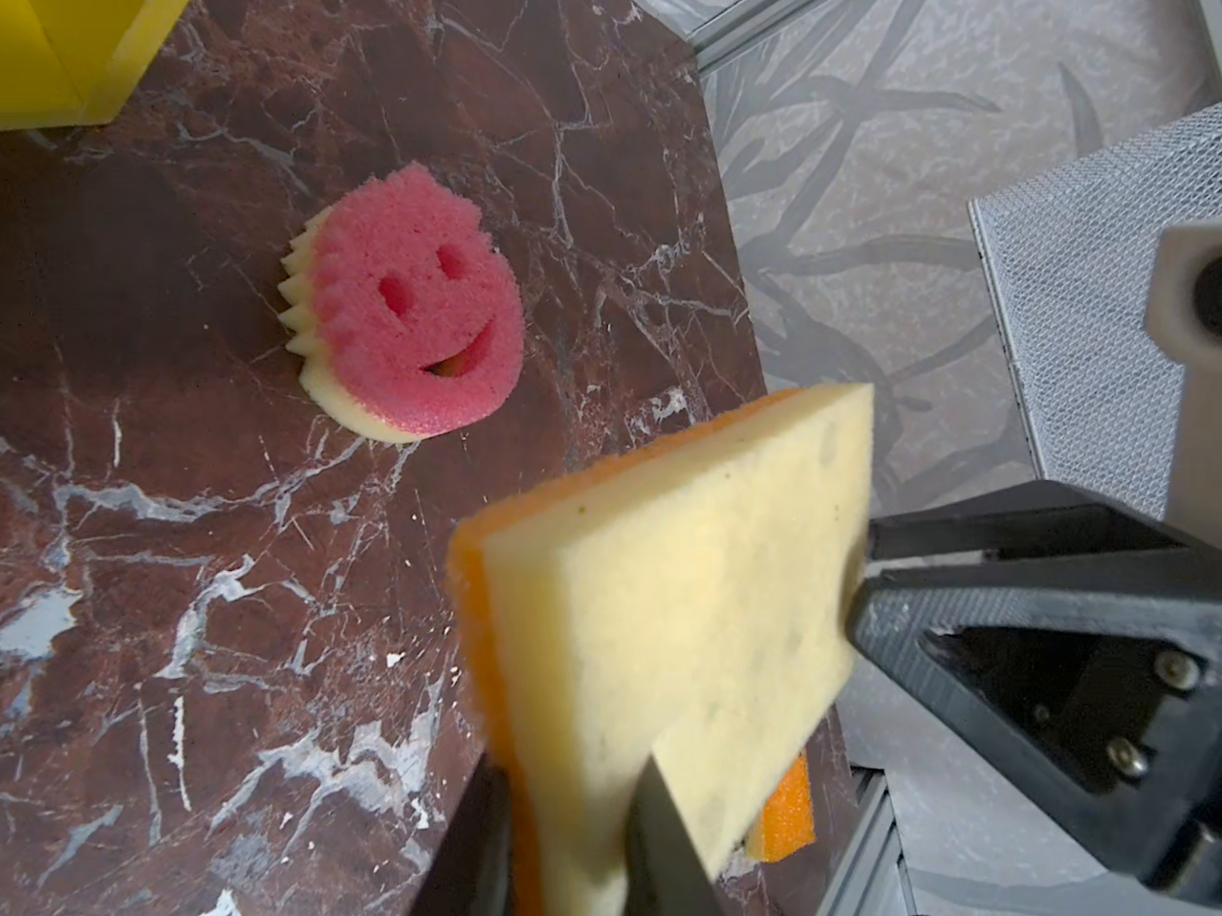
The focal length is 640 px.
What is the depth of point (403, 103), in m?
0.326
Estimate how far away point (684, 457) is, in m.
0.107
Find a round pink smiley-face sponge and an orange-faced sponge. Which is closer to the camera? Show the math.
Round pink smiley-face sponge: pixel (401, 289), depth ≈ 25.9 cm
Orange-faced sponge: pixel (649, 588), depth ≈ 8.8 cm
Depths: 8.8 < 25.9
Closer: orange-faced sponge
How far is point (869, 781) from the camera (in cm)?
64.0
